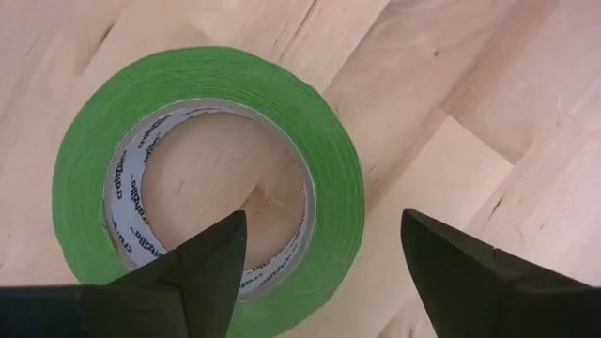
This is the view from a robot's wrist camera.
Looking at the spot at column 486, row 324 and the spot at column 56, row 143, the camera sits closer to the spot at column 486, row 324.
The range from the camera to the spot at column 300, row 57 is 0.13 meters.
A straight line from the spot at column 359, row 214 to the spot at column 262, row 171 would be 0.05 meters long.
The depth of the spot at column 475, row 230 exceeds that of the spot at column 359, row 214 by 0.03 meters.
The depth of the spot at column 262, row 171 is 0.14 meters.
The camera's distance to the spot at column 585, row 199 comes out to 0.14 meters.
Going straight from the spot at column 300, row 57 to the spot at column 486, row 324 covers 0.11 meters.
